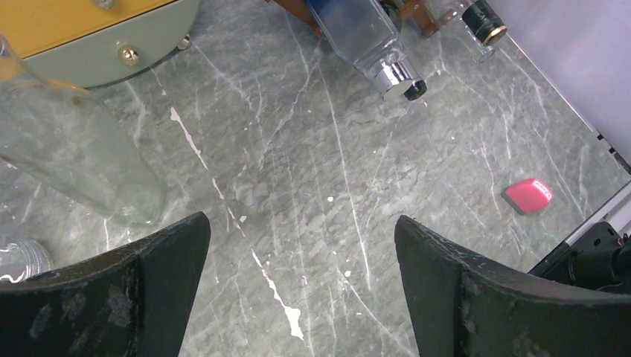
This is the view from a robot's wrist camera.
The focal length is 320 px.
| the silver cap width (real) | 0.039 meters. |
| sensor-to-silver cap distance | 0.306 meters. |
